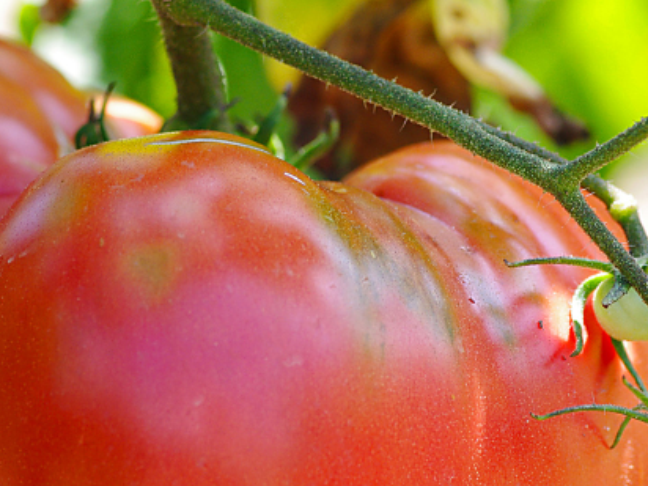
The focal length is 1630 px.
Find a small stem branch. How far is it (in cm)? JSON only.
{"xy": [194, 77], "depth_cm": 22.6}
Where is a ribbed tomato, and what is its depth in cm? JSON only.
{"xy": [260, 431], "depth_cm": 17.7}
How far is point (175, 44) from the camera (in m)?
0.22
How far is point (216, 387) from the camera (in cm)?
17.7
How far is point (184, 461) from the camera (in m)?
0.18
